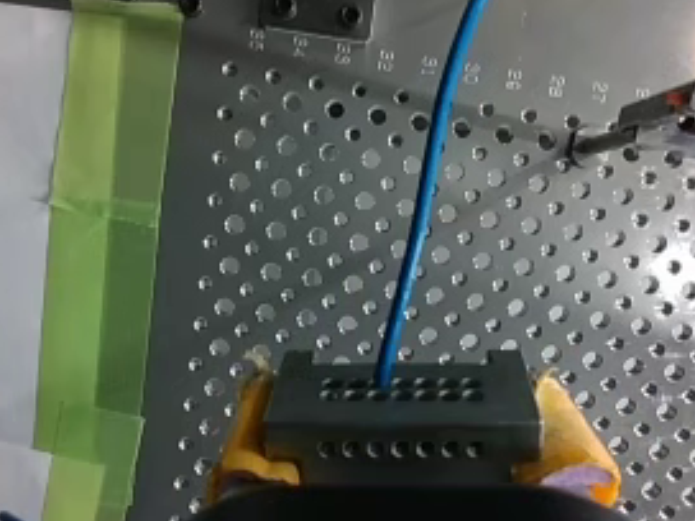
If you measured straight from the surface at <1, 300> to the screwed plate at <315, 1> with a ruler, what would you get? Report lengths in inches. 8.0
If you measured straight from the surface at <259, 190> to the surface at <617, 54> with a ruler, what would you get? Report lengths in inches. 7.0
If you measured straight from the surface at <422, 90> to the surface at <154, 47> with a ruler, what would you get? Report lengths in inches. 4.9
